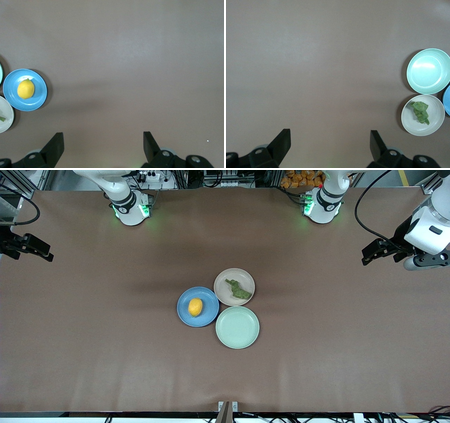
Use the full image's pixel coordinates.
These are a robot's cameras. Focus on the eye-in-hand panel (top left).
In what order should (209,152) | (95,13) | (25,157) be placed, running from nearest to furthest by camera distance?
1. (25,157)
2. (95,13)
3. (209,152)

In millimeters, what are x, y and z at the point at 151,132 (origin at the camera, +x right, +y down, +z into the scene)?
(195, 245, 685)

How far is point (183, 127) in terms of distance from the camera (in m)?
0.682

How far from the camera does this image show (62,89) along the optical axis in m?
0.649

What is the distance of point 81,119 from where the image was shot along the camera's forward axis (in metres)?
0.672

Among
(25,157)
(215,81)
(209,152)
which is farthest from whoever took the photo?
(209,152)

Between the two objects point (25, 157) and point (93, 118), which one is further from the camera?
point (93, 118)

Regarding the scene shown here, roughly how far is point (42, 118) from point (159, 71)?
0.615 meters

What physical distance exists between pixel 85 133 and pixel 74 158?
153 millimetres

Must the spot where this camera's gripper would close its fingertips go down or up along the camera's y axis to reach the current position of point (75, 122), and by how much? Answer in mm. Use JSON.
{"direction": "down", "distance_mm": 127}

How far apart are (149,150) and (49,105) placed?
0.640 metres

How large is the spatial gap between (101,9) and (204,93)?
626mm

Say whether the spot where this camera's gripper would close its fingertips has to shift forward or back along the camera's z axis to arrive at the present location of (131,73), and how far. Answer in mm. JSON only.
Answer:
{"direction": "forward", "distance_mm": 477}

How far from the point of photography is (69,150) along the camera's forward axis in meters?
0.694

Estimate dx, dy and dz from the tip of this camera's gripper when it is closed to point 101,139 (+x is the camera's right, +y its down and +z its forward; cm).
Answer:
(-4.8, 22.2, 52.5)

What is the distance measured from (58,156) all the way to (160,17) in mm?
658

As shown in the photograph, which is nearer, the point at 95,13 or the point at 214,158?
the point at 95,13

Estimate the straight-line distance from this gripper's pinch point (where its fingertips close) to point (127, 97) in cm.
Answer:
49.9

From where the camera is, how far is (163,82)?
0.648 metres

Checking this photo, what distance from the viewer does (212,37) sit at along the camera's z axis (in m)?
0.619

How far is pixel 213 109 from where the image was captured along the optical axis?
670 millimetres

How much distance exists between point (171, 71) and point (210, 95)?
23.5cm

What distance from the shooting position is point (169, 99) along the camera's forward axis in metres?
0.661

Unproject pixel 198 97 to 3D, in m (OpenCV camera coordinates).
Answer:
(0.421, 0.062, 0.660)

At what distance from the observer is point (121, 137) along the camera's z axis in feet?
2.254

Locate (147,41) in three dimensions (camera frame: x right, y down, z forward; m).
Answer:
(0.157, -0.198, 0.619)
